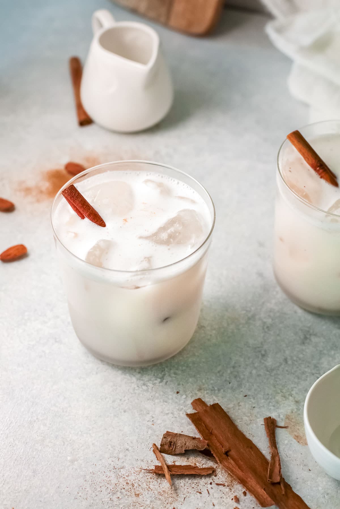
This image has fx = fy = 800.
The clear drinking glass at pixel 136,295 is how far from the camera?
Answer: 41.9 cm
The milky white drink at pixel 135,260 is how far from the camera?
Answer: 42.0 cm
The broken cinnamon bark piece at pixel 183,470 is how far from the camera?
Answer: 43.7 cm
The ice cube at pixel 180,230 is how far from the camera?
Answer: 43.2 cm
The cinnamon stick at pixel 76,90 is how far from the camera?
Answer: 67.5 cm
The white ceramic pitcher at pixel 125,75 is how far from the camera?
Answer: 60.2 cm
